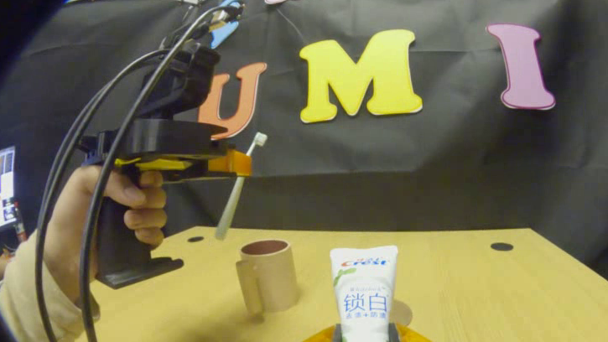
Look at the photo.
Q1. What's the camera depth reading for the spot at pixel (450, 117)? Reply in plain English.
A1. The camera is 58.7 centimetres from the spot at pixel (450, 117).

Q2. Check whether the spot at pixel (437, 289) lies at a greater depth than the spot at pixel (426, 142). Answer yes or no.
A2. no

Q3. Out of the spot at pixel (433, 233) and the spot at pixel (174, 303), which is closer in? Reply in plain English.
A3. Closer: the spot at pixel (174, 303)

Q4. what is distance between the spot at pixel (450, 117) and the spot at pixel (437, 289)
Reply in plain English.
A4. approx 47.0 centimetres

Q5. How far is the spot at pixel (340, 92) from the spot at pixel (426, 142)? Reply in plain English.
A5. About 29.2 centimetres, straight-line.

